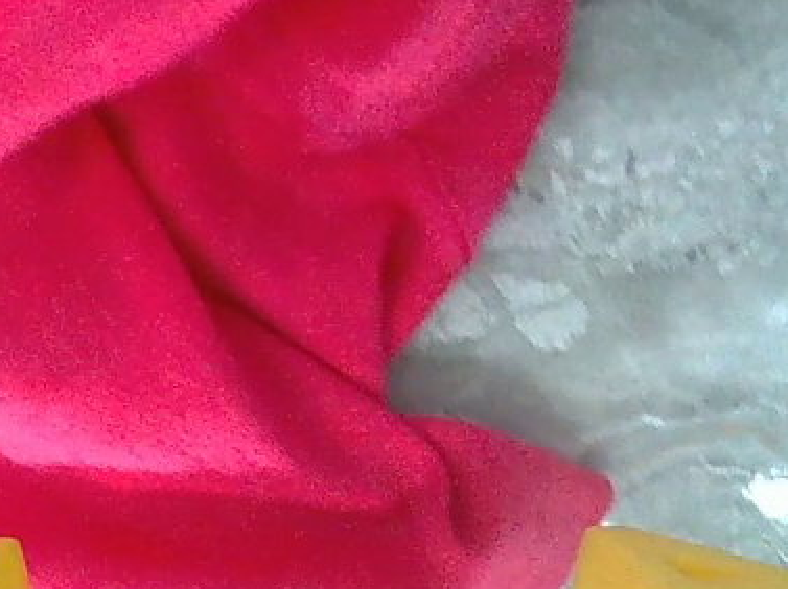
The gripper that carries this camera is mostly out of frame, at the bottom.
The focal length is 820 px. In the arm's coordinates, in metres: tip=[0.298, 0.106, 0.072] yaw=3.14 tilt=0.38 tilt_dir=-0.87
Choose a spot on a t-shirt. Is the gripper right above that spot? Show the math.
T-shirt: pixel (42, 76)
Spot straight below the gripper: (364, 441)
Offset right in the picture ≈ -0.043 m
Offset up in the picture ≈ 0.059 m
Picture right, in the arm's axes = (cos(yaw), sin(yaw)) = (cos(3.14), sin(3.14)) = (-1.000, 0.002)
Picture up, in the arm's axes = (-sin(yaw), cos(yaw)) = (-0.002, -1.000)
Move = offset right · picture right + offset up · picture up = -0.043 · (-1.000, 0.002) + 0.059 · (-0.002, -1.000) = (0.043, -0.059) m
Target = tip + move = (0.298, 0.106) + (0.043, -0.059) = (0.341, 0.047) m
Distance to move = √(0.043² + (-0.059)²) = 0.073 m
Lined up (within 0.02 m)? 0.073 ≥ 0.02, so no
